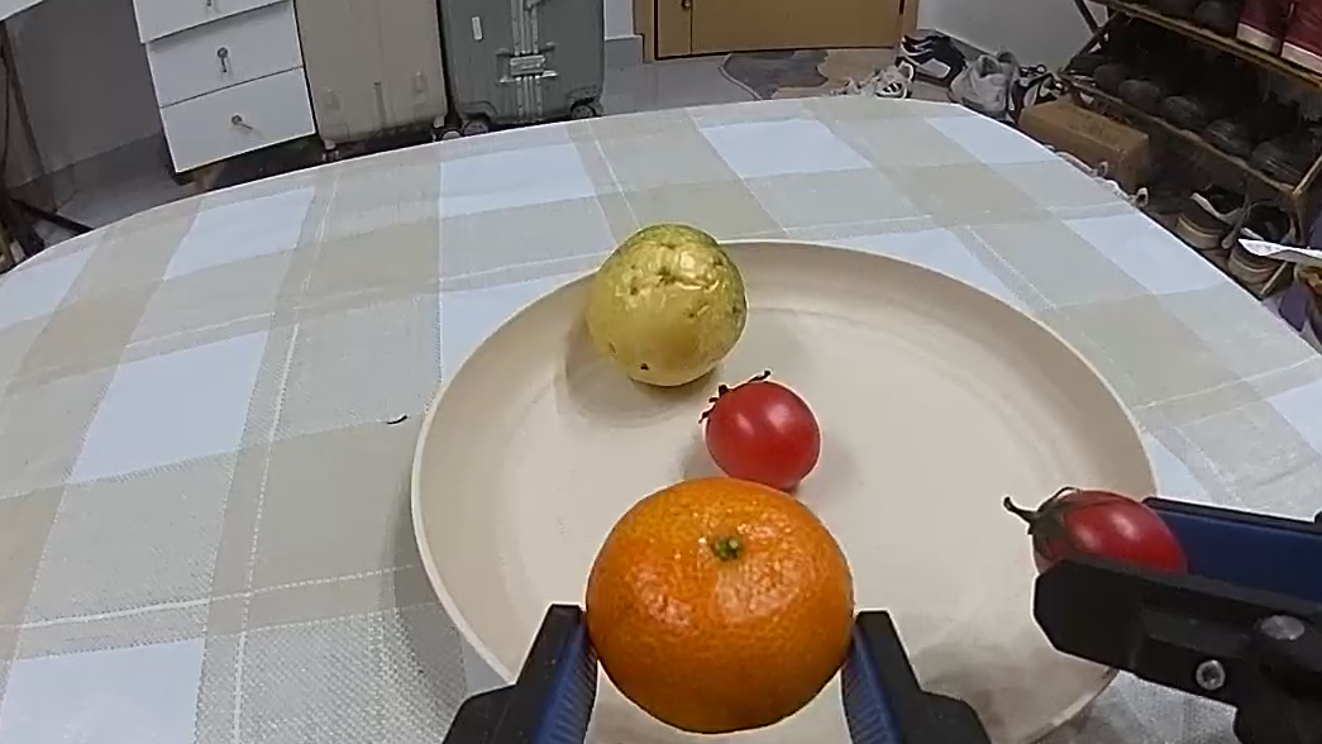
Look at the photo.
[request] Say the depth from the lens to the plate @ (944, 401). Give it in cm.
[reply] 24.4 cm
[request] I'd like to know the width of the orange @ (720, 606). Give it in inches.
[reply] 1.5 in
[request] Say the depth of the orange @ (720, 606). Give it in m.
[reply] 0.104 m
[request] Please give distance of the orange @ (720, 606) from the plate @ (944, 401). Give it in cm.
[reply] 16.0 cm
